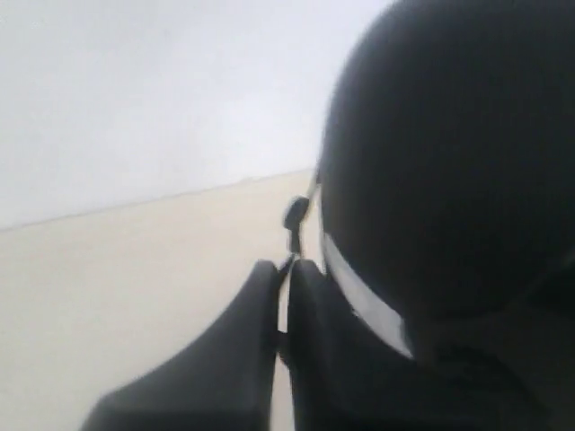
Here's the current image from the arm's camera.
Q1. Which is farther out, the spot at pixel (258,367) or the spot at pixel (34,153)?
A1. The spot at pixel (34,153).

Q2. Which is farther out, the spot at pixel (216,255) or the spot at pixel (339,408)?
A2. The spot at pixel (216,255).

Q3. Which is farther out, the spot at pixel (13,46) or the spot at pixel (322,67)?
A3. The spot at pixel (322,67).

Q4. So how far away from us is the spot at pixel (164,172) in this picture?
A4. Roughly 584 millimeters.

